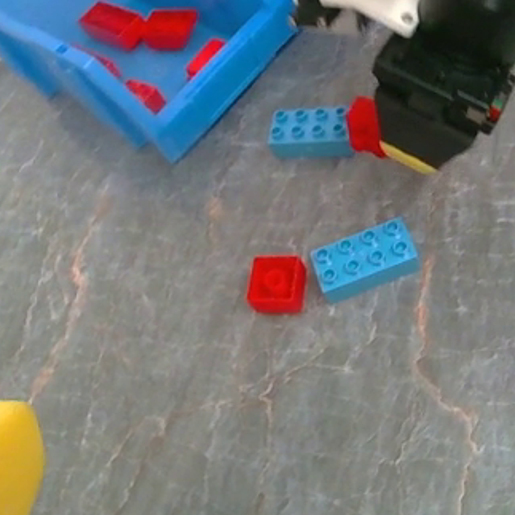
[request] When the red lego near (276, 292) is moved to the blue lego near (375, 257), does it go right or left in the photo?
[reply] Right.
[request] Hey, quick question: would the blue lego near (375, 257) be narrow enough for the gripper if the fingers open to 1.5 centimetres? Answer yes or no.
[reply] No.
